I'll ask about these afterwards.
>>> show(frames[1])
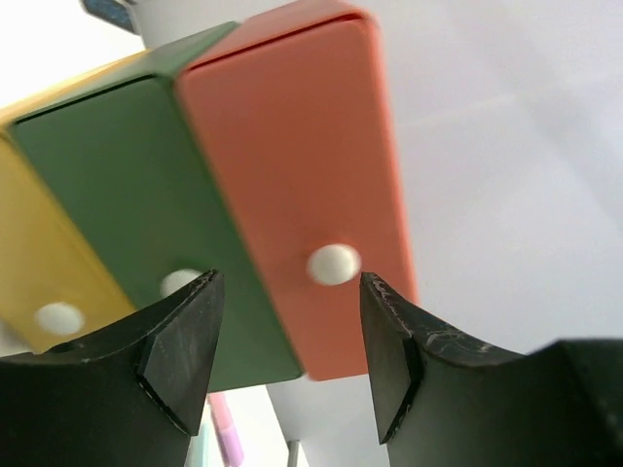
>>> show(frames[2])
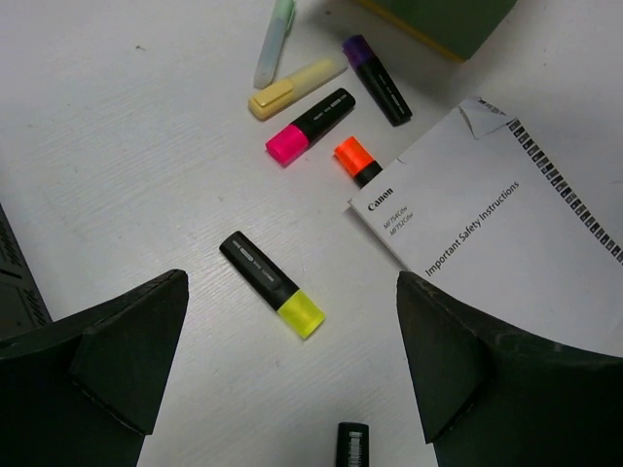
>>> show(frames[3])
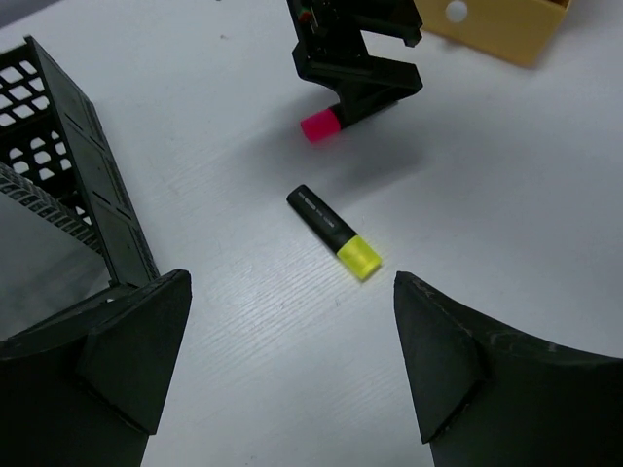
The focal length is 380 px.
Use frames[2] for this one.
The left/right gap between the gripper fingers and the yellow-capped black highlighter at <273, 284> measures 2.1 cm left.
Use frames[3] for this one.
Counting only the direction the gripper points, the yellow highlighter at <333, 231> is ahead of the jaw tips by 14.0 cm.
